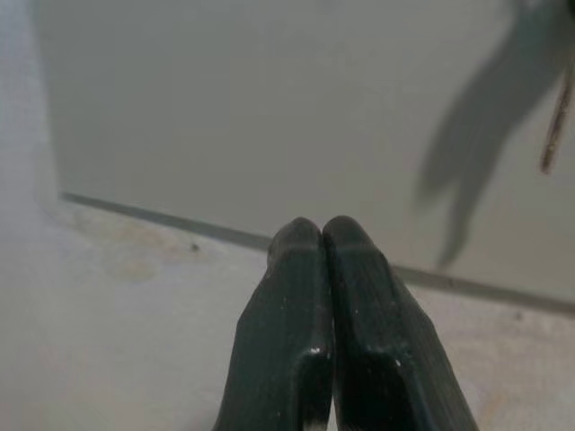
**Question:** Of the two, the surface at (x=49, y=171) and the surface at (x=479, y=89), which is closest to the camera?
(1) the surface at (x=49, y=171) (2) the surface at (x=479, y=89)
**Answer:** 2

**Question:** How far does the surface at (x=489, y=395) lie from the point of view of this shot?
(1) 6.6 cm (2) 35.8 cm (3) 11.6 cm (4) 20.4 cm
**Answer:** 4

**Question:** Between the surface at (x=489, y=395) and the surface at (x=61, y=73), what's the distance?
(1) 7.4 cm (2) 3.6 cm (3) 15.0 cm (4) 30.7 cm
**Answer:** 4

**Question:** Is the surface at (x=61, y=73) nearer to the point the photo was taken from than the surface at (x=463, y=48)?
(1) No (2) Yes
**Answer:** 1

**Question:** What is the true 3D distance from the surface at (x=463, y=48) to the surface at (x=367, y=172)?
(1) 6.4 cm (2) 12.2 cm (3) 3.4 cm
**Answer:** 1

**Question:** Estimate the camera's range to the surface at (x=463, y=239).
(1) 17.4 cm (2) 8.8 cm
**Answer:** 1

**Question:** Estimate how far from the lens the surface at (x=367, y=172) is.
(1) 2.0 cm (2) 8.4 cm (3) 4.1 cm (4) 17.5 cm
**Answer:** 4

